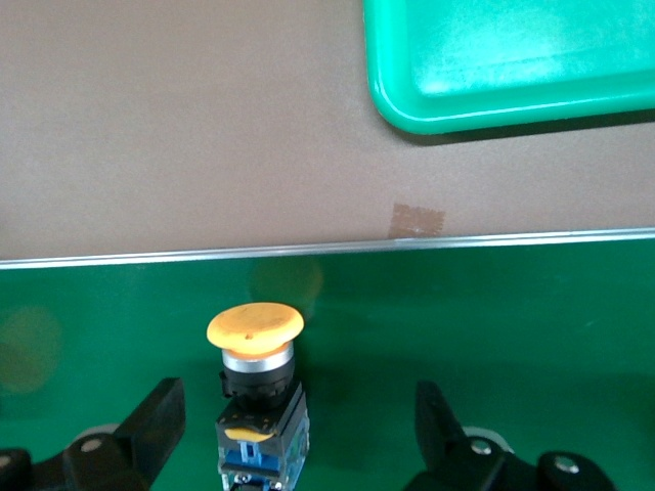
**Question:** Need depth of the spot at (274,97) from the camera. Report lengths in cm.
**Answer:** approx. 23.6 centimeters

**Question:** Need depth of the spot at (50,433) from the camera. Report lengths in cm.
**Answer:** approx. 22.3 centimeters

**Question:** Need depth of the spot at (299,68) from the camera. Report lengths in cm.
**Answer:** approx. 23.0 centimeters

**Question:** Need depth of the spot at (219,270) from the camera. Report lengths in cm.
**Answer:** approx. 18.4 centimeters

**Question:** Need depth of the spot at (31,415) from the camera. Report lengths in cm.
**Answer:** approx. 22.4 centimeters

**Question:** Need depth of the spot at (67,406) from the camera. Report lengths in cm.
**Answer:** approx. 21.7 centimeters

